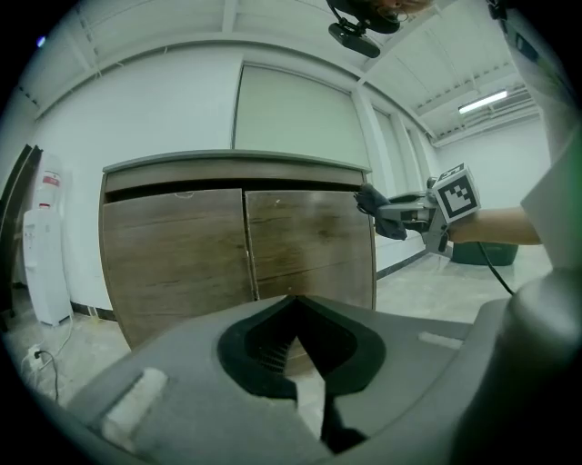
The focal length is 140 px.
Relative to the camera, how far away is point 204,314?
0.237 metres

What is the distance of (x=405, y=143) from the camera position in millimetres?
1575

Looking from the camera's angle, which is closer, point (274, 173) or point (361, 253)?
point (274, 173)

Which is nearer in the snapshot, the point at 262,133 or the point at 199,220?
the point at 199,220

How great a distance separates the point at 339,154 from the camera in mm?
1239

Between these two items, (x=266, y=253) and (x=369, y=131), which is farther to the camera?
(x=369, y=131)

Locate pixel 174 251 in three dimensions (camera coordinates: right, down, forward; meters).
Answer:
(-0.236, 0.045, 0.225)

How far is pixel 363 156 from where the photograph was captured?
4.428 ft

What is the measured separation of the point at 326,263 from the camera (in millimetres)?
339

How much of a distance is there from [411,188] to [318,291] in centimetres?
229.3

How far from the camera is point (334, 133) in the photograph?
48.58 inches

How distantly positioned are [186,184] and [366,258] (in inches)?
20.19

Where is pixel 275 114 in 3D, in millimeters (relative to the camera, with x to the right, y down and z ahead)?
(-139, -1056, 1044)

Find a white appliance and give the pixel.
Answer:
(41, 255)

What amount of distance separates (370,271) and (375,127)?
179.6cm

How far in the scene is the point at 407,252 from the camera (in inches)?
50.23

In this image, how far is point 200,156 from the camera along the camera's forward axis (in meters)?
0.242

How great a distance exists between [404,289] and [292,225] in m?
1.163
